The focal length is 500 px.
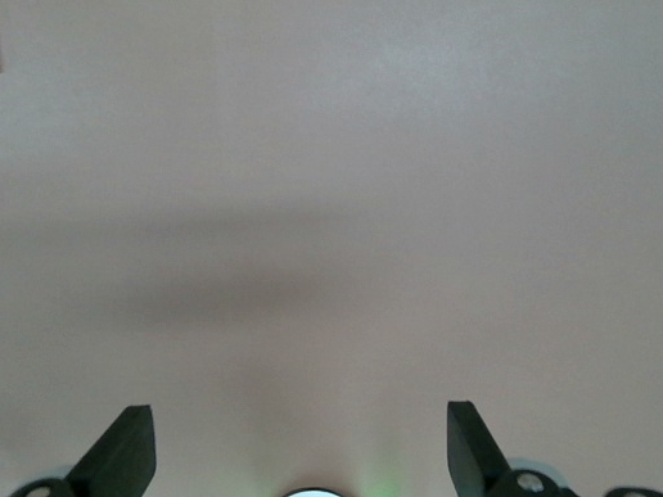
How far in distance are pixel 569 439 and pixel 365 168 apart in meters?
0.49

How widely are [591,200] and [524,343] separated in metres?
0.21

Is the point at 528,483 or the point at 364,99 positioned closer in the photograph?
the point at 528,483

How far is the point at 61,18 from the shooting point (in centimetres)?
58.9

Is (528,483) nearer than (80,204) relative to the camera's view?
Yes

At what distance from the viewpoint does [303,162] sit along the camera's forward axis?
62.5 cm

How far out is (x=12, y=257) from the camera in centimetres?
66.9

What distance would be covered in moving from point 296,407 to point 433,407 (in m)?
0.20

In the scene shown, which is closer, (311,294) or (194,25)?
(194,25)

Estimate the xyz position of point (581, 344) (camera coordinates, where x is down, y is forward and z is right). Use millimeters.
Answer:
(131, 677, 341)

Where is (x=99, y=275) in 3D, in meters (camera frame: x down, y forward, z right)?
(0.036, 0.672, -0.313)

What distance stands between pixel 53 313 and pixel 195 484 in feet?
1.07

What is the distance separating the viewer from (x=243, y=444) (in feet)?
2.40

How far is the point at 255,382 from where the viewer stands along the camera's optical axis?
706 mm

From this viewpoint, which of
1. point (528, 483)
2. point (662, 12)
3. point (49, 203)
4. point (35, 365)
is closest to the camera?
point (528, 483)

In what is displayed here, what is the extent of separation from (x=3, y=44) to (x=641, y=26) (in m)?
0.77

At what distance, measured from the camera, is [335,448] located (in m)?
0.73

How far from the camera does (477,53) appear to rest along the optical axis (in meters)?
0.58

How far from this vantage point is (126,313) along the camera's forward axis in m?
0.69

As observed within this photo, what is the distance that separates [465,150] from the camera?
0.61 meters

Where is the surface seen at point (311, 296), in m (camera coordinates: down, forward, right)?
(0.063, 0.671, -0.027)

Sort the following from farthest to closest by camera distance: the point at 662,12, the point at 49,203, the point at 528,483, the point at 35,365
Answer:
the point at 35,365
the point at 49,203
the point at 662,12
the point at 528,483

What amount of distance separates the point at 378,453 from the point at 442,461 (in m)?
0.09
